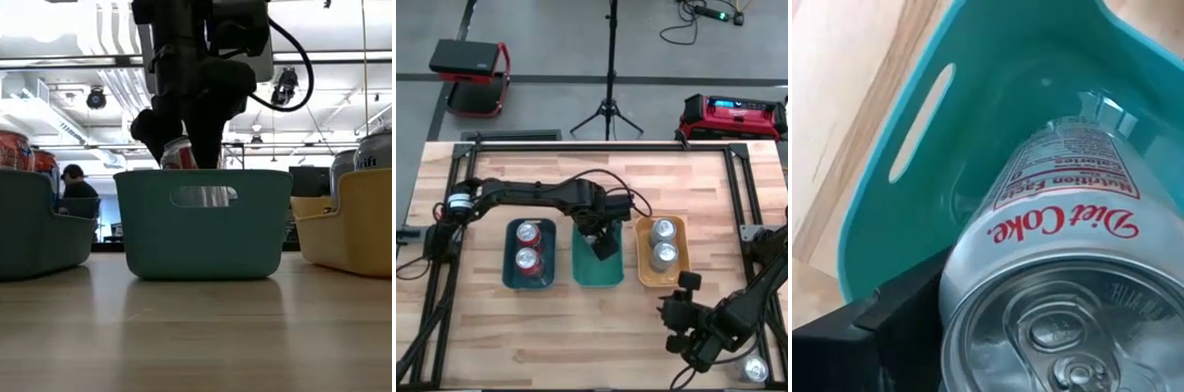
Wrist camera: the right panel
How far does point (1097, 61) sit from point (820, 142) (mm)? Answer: 146 mm.
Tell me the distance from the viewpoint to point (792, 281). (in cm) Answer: 21.7 cm.
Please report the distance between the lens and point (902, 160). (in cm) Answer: 19.0 cm.
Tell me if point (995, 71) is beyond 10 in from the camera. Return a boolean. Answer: False
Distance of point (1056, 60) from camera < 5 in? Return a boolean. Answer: False
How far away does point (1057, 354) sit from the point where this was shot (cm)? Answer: 7.0 cm.
